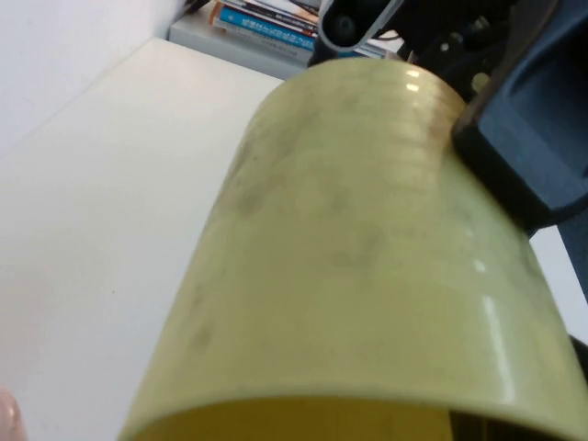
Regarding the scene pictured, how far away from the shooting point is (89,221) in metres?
0.53

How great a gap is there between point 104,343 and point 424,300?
39.2 centimetres

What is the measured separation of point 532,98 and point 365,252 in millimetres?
55

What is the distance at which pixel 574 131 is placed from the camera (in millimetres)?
112

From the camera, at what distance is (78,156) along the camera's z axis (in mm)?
601

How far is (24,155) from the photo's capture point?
0.58 metres

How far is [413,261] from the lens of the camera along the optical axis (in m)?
0.08

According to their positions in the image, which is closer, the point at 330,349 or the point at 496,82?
the point at 330,349

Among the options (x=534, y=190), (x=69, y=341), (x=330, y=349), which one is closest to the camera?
(x=330, y=349)

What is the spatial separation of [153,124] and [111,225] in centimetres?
20.8

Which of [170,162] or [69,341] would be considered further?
[170,162]

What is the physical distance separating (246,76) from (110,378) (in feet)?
1.95

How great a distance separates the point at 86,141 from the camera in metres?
0.63

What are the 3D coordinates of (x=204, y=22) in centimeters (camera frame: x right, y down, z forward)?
(-15.4, -36.8, 100.1)

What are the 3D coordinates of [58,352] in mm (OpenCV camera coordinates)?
(-170, 92, 410)

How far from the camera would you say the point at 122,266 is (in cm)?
49.2

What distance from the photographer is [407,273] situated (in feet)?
0.26

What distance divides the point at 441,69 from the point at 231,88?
0.67 m

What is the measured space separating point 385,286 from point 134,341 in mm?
389

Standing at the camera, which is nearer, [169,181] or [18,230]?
[18,230]

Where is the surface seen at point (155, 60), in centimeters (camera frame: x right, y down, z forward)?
(-20.3, -25.4, 84.3)

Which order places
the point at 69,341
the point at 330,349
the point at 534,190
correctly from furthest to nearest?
the point at 69,341 → the point at 534,190 → the point at 330,349

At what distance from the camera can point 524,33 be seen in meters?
0.12
